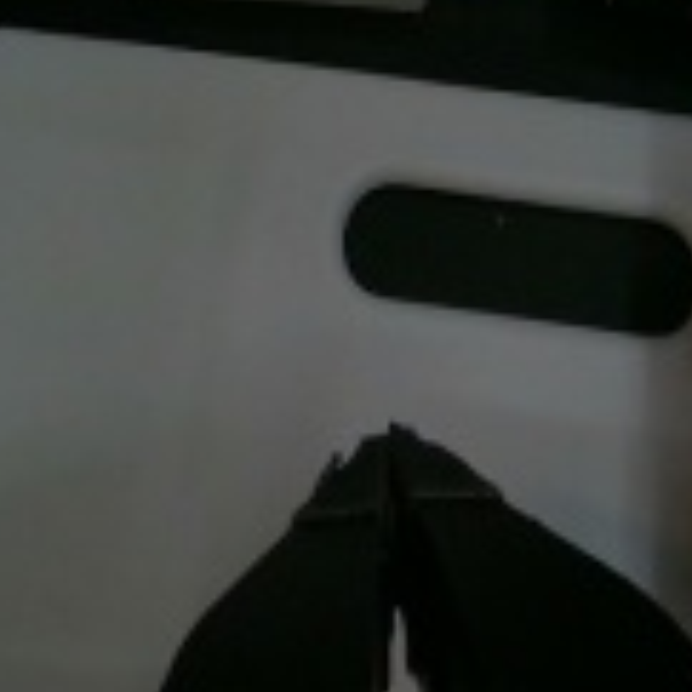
> From this vantage point, how far off is the spot at [2, 283]?
Around 8.3in.
> Which of these two is further from the camera: the spot at [671, 403], the spot at [500, 25]?
Farther: the spot at [500, 25]
> whats closer to the camera the white board located at [157, 500] or the spot at [20, 54]
That's the white board located at [157, 500].
> the depth at the spot at [37, 426]?
It's 7.9in away.
> Could you estimate how far the spot at [334, 654] is from the camera?
Roughly 3.3in from the viewpoint.
> What's the length of the vector from the white board located at [157, 500] to the spot at [671, 403]?
Estimated: 4.5in.
> How far off is the spot at [14, 363] from whoever took this picture?
The spot at [14, 363] sits about 8.1in away.
> Quick check: how far is the spot at [334, 654] from the spot at [500, 25]?
Looks like 6.8in.
